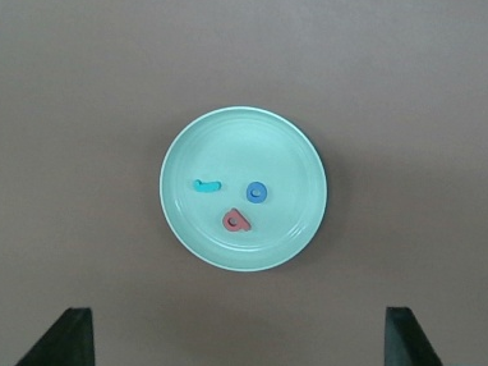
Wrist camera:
(1) Any idea how wide the green plate is?
a) 31.9 cm b) 19.7 cm
Solution: b
